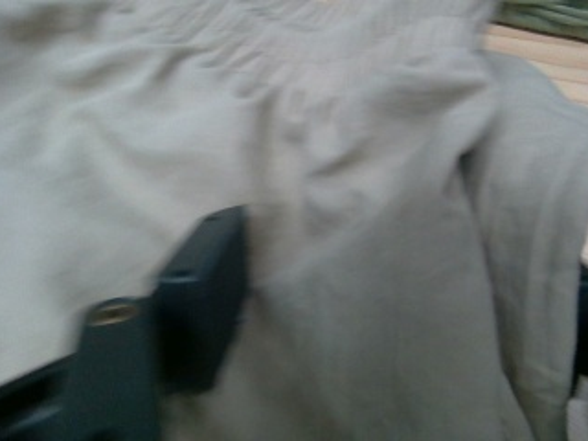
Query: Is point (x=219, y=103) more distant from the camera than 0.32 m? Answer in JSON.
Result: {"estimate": false}
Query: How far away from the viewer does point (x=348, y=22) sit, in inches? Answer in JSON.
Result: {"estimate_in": 6.9}
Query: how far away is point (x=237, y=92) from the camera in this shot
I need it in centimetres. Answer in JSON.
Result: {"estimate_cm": 16.8}
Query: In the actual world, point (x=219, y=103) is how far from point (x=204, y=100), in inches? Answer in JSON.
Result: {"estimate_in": 0.3}
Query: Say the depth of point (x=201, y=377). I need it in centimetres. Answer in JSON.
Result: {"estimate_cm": 7.0}
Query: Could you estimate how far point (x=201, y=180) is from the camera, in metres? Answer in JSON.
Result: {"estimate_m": 0.137}
